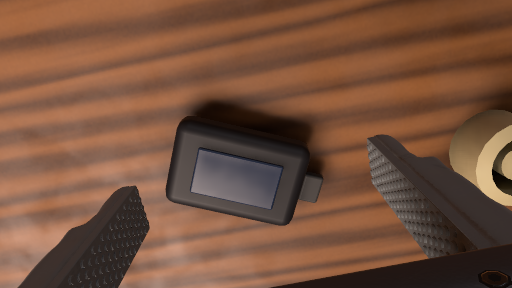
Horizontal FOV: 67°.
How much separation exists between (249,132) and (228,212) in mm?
56

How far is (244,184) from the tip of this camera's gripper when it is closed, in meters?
0.065

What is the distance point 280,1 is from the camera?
244 mm

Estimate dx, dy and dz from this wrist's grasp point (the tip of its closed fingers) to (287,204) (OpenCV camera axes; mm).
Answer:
(22, 21, 72)

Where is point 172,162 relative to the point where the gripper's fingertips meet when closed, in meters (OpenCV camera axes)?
(-0.054, -0.007, 0.067)

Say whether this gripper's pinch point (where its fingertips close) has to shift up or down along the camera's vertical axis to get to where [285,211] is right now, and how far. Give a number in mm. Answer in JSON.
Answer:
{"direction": "down", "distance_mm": 26}

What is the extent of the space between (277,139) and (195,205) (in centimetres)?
7.1

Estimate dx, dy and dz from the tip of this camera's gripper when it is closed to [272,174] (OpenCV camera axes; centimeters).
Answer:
(1.1, 0.0, 6.2)

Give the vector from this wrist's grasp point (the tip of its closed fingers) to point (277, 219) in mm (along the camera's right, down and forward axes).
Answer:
(15, 32, 75)

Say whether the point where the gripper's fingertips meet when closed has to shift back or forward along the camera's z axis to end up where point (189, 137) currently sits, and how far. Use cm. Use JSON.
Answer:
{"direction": "forward", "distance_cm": 5.9}

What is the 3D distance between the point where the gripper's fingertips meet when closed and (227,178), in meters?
0.066

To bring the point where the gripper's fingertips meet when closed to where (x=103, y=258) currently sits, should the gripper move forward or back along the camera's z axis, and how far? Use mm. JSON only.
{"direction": "back", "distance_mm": 45}

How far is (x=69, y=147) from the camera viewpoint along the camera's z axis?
27.3cm

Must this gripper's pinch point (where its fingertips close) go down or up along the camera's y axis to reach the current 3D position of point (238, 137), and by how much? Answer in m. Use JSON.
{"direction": "up", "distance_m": 0.024}

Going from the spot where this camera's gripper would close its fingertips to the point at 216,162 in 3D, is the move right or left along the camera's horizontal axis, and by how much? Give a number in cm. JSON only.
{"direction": "left", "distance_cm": 2.4}

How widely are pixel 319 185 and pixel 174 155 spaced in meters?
0.100

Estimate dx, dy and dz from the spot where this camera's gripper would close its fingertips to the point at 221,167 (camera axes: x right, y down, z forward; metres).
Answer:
(-0.021, -0.004, 0.061)

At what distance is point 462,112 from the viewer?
0.869 ft

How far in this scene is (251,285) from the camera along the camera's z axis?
30.5 centimetres

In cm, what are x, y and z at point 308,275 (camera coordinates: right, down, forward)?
(4.1, 10.4, 30.3)
